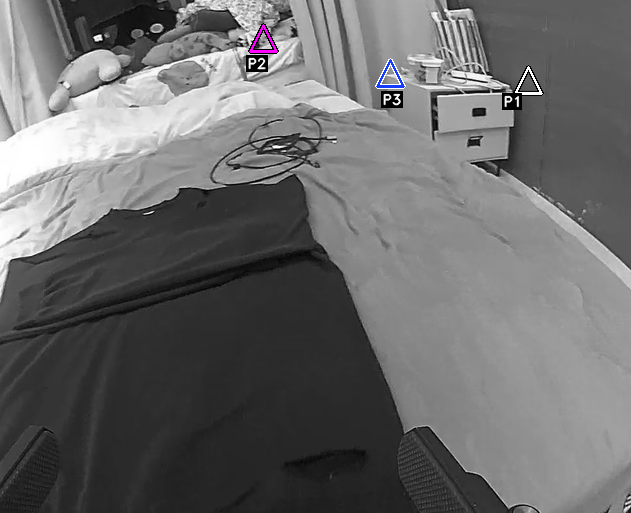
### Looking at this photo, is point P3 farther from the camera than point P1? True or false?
true

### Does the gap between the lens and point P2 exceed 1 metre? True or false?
true

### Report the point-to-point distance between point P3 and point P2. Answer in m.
0.62

